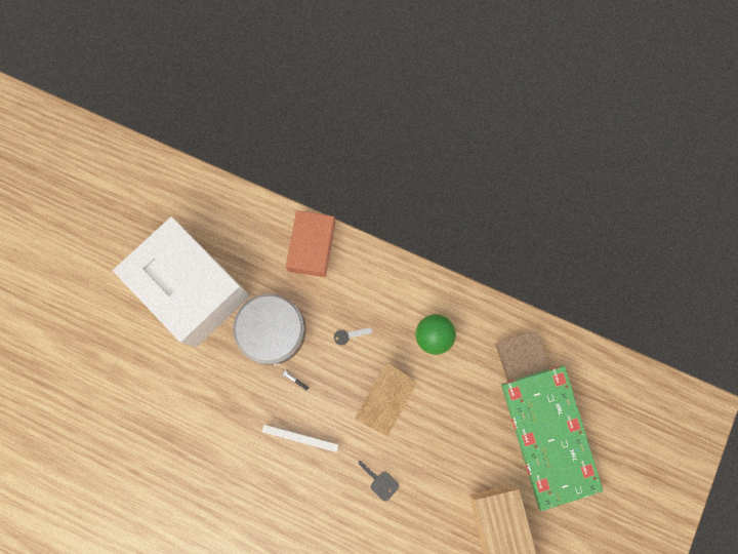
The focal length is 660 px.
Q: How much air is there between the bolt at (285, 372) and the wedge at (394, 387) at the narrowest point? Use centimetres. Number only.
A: 6.6
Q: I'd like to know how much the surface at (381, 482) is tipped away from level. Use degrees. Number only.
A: 0
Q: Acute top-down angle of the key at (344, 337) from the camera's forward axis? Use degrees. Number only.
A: 69
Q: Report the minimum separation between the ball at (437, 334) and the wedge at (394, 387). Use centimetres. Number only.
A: 3.6
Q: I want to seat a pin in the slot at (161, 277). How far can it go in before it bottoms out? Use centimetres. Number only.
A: 0.7
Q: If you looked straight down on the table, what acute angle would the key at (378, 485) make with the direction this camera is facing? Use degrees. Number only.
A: 47
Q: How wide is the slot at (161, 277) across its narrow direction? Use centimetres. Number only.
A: 1.8
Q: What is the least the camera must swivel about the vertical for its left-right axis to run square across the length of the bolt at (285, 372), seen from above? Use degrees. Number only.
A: 55
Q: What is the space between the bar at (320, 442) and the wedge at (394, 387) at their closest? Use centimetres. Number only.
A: 3.6
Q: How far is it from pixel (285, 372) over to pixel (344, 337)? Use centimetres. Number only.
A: 8.5
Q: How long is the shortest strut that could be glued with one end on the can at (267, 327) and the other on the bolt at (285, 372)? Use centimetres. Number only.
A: 0.9
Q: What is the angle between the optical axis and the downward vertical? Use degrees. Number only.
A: 11
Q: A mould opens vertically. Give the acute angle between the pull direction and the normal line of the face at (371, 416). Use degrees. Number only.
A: 47
